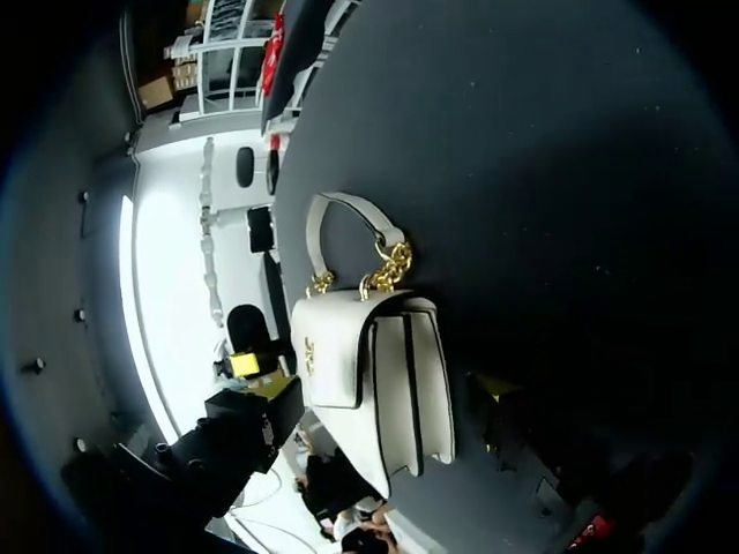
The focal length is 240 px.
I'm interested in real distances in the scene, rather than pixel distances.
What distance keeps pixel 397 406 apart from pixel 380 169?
0.512 ft

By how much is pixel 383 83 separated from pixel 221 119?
3663 millimetres

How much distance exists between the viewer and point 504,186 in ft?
0.289

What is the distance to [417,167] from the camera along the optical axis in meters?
0.131

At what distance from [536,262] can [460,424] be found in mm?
113

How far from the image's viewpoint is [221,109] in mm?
2090

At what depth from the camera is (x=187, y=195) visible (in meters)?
1.928

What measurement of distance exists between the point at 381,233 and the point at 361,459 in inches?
5.68

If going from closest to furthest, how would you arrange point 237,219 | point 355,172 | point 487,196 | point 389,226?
point 487,196, point 389,226, point 355,172, point 237,219

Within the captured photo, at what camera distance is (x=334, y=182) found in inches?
9.31

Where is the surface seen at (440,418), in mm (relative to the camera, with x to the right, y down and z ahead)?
(36, 82, 132)

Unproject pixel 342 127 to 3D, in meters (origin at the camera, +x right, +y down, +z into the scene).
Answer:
(-0.040, -0.156, 0.202)

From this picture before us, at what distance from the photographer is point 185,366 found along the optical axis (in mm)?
1728

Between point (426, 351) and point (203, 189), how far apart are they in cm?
233.4

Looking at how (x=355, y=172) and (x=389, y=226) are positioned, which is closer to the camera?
(x=389, y=226)

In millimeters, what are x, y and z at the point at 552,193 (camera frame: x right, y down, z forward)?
(63, -35, 70)

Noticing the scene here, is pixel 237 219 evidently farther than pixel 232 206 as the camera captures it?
No

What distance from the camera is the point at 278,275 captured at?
1.258 m

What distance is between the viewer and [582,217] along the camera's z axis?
0.062m

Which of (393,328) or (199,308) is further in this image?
(199,308)

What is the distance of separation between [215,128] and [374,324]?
368.3 centimetres

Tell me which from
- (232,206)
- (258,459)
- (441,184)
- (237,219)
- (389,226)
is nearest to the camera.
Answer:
(258,459)

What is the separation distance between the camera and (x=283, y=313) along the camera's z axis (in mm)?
1258
